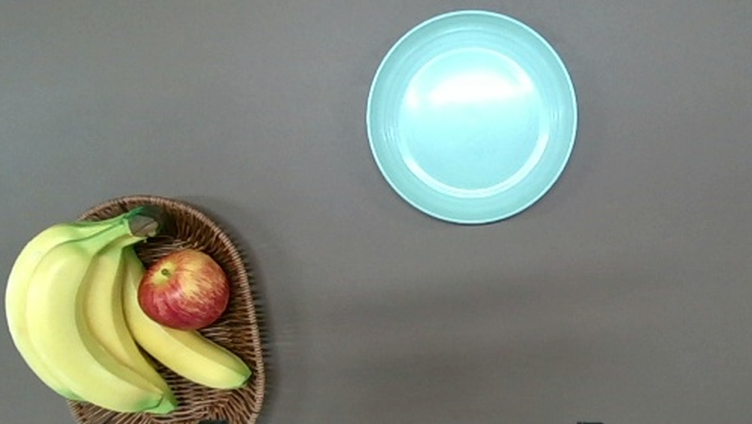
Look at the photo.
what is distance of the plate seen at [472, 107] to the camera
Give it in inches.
22.3 inches
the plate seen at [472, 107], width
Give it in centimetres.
19.7 centimetres
